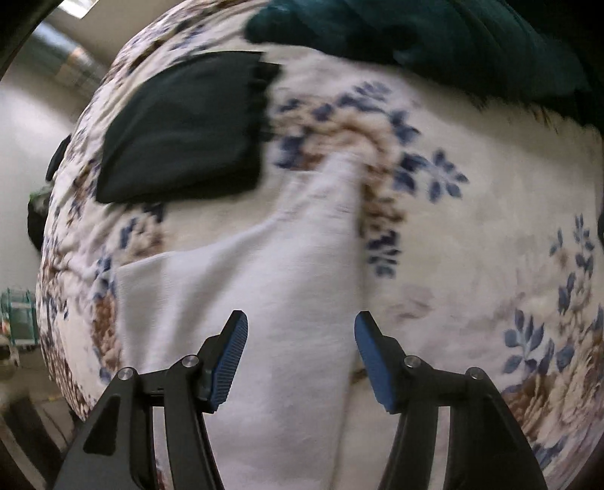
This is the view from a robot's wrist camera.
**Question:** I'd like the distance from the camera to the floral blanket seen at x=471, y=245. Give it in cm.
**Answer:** 14 centimeters

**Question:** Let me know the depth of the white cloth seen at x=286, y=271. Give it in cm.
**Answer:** 16 centimeters

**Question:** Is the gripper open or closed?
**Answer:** It's open

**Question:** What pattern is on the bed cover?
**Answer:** Blue and brown floral

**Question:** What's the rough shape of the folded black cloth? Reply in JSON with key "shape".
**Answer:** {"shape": "rectangle"}

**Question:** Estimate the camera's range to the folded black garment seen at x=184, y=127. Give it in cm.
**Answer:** 18 centimeters

